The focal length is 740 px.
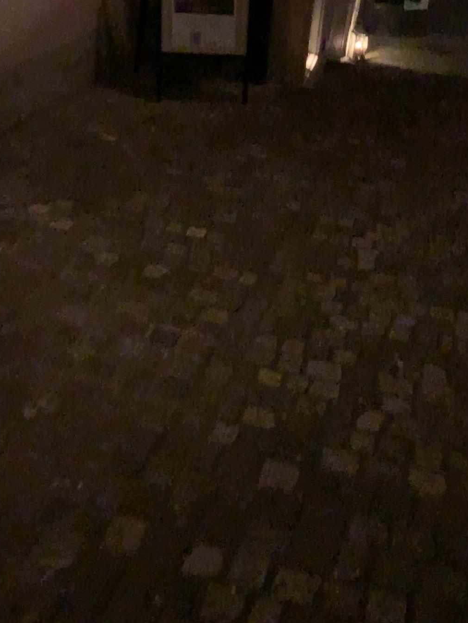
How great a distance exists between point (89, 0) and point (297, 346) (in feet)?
9.72

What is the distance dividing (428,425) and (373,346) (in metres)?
0.41

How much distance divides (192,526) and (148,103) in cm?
329

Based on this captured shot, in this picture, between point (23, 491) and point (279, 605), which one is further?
point (23, 491)

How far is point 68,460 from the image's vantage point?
185 cm

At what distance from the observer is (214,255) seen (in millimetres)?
2887

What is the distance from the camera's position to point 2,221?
9.58ft

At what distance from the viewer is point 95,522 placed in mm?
1693

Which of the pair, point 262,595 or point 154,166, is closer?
point 262,595

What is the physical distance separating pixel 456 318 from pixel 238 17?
2.82 meters

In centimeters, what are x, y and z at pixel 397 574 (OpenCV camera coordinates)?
(36, 57, 162)

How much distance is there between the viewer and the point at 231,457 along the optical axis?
1.92 m

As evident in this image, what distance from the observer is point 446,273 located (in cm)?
292

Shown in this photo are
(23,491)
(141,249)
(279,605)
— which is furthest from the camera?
(141,249)

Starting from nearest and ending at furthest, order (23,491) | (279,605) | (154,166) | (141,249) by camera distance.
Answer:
(279,605)
(23,491)
(141,249)
(154,166)

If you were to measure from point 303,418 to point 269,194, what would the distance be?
1639mm

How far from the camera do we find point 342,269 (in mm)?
2874

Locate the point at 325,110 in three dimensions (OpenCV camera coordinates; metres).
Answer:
(0.58, -1.29, 4.67)

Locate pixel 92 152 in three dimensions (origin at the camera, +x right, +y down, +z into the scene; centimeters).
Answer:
(-71, -80, 367)

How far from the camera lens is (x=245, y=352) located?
234cm

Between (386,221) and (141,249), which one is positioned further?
(386,221)

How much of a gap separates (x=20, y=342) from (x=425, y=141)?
120 inches

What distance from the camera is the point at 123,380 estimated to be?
2.16 m
